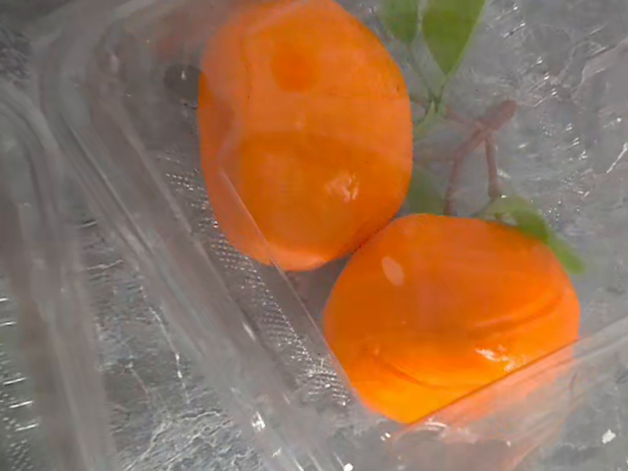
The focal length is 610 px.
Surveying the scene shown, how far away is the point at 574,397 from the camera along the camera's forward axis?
222mm

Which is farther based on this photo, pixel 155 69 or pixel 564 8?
pixel 564 8

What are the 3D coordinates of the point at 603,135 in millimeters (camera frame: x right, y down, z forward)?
(116, -37, 232)

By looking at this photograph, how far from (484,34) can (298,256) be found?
120 mm

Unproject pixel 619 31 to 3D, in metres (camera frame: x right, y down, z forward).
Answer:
(0.123, -0.077, 0.237)

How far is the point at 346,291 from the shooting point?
0.484 feet

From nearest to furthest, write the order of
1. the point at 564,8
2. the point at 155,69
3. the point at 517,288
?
the point at 517,288, the point at 155,69, the point at 564,8

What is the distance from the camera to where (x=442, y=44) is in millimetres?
213

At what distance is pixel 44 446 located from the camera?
17.2 centimetres

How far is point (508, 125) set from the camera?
0.219 m

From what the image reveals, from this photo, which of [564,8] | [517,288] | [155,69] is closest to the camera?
[517,288]

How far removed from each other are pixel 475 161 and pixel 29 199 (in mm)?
138

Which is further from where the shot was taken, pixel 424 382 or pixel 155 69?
pixel 155 69

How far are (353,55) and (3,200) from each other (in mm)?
98

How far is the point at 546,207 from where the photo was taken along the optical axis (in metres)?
0.222

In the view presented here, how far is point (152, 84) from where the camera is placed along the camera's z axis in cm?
18.5

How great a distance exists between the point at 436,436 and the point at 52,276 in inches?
5.01

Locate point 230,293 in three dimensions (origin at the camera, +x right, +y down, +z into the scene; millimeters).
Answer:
(-23, 17, 188)

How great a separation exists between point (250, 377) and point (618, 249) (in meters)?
0.153

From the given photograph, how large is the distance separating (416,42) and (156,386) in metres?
0.132

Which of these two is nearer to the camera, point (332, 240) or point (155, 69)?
point (332, 240)

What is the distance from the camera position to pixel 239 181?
0.142 meters

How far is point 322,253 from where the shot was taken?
146 millimetres
